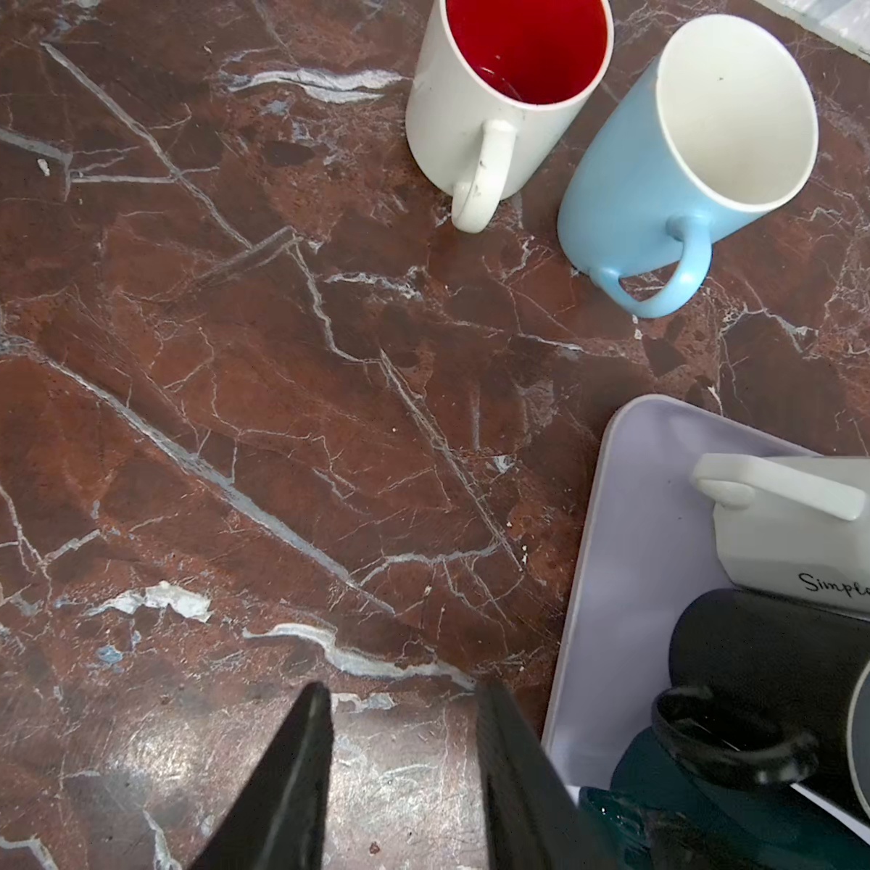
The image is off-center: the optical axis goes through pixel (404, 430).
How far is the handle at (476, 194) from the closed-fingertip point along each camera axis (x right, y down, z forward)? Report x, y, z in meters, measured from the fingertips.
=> [0.035, -0.158, 0.139]
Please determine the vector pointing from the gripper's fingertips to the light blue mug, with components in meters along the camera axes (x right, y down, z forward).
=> [0.159, -0.191, 0.163]
